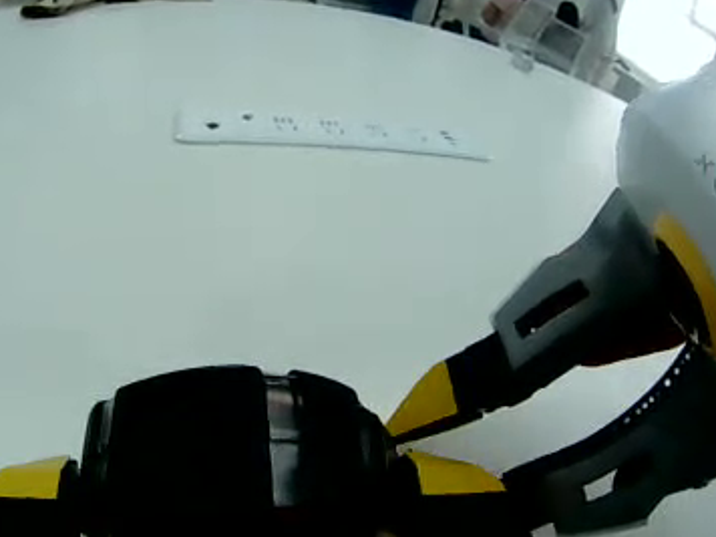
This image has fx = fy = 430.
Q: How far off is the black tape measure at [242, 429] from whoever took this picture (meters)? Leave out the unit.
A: 0.078
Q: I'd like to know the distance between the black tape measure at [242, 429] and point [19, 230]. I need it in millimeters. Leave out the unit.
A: 211
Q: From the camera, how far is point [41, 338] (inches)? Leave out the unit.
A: 6.0
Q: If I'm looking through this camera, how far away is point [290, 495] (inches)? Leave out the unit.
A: 2.9
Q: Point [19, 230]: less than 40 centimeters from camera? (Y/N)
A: Y
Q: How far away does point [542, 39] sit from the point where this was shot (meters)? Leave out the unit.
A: 2.756
